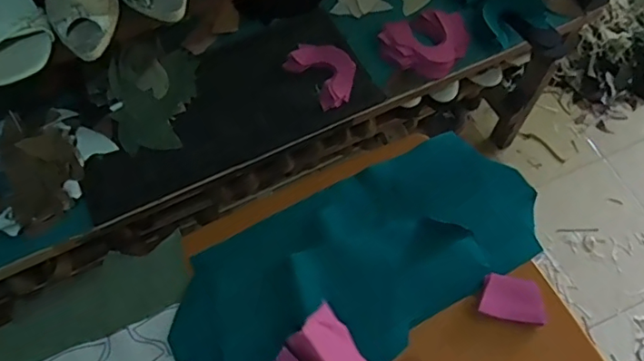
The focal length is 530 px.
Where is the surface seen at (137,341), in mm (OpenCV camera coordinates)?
(-235, 205, 678)

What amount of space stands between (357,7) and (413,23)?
12.0cm

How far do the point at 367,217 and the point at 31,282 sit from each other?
0.691 m

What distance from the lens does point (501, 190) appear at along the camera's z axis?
0.747m

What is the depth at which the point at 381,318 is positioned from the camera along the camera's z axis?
2.192 feet

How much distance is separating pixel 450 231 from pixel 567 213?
3.073 ft

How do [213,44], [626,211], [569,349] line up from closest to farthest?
[569,349]
[213,44]
[626,211]

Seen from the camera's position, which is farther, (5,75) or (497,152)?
(497,152)

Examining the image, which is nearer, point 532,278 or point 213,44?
point 532,278

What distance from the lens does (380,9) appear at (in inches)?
42.25

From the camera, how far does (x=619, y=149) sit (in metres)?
1.607

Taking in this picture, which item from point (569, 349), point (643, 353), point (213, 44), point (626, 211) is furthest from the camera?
point (626, 211)

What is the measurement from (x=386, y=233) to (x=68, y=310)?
0.426 m

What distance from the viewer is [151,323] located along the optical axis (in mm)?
691

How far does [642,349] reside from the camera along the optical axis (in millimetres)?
1341

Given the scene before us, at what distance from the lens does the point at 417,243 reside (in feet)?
2.345

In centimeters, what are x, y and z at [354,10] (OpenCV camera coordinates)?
(6.7, -34.7, 108.8)

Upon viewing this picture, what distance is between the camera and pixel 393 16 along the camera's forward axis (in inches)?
41.61

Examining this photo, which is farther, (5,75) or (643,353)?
(643,353)

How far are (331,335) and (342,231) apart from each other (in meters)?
0.150

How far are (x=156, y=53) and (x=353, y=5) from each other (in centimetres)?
40.3

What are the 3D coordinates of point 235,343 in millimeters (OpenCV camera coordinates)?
(-106, 200, 653)

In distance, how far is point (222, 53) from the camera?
1.024 metres
